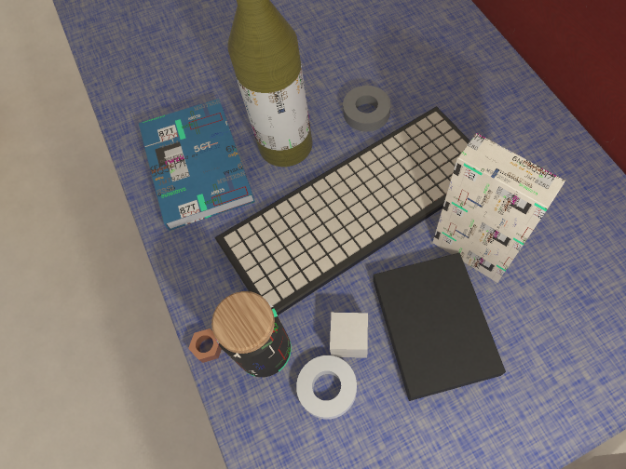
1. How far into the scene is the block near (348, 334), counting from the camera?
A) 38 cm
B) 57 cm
B
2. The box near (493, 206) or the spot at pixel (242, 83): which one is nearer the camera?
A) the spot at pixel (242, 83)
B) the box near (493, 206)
B
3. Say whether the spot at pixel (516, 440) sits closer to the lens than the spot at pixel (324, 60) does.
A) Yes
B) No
A
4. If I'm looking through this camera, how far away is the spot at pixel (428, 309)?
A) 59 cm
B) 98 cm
A
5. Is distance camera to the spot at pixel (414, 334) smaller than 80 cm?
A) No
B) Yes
B
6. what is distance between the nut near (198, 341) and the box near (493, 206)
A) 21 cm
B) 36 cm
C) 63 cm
B
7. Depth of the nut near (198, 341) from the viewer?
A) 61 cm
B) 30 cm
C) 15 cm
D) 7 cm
A
